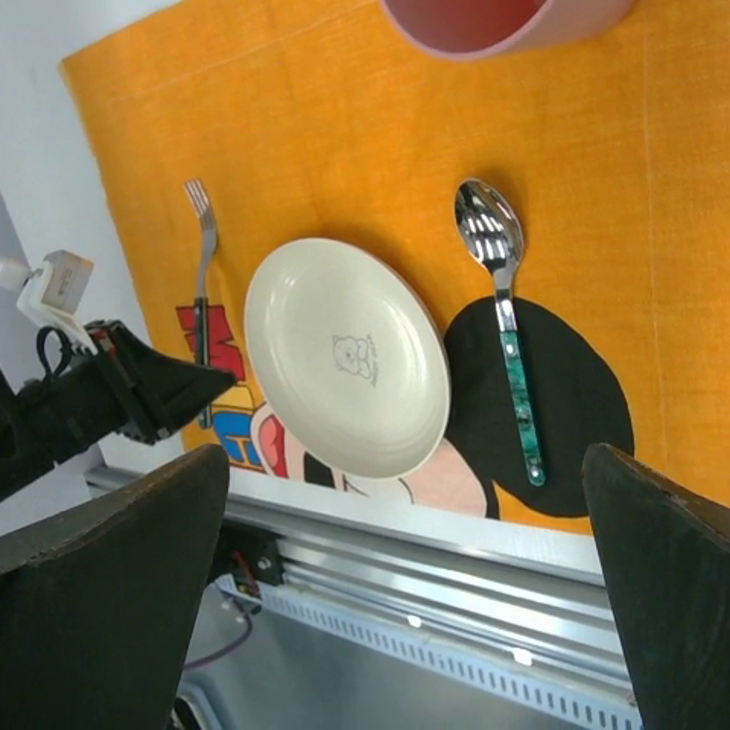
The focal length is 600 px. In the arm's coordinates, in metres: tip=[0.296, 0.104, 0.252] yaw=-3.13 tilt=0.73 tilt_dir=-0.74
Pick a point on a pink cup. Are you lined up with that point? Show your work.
Pink cup: pixel (447, 29)
Spot straight below the gripper: (639, 271)
Offset right in the image: about -0.066 m
Offset up in the image: about 0.111 m
Image right, in the arm's axes = (cos(yaw), sin(yaw)) = (cos(-3.13), sin(-3.13)) = (-1.000, -0.012)
Image up, in the arm's axes = (-sin(yaw), cos(yaw)) = (0.012, -1.000)
Move = offset right * image right + offset up * image up = -0.066 * (-1.000, -0.012) + 0.111 * (0.012, -1.000) = (0.067, -0.110) m
New position = tip + move = (0.296, 0.104) + (0.067, -0.110) = (0.363, -0.006) m
Length of the move = sqrt(0.067^2 + (-0.110)^2) = 0.129 m
Lined up (within 0.02 m)? 0.129 >= 0.02, so no
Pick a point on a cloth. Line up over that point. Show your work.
Cloth: pixel (317, 125)
Spot straight below the gripper: (639, 271)
Offset right in the image: about -0.231 m
Offset up in the image: about 0.072 m
Image right, in the arm's axes = (cos(yaw), sin(yaw)) = (cos(-3.13), sin(-3.13)) = (-1.000, -0.012)
Image up, in the arm's axes = (-sin(yaw), cos(yaw)) = (0.012, -1.000)
Move = offset right * image right + offset up * image up = -0.231 * (-1.000, -0.012) + 0.072 * (0.012, -1.000) = (0.232, -0.069) m
New position = tip + move = (0.296, 0.104) + (0.232, -0.069) = (0.528, 0.035) m
Length of the move = sqrt(0.232^2 + (-0.069)^2) = 0.242 m
Lined up before the move (within 0.02 m)? 0.242 >= 0.02, so no
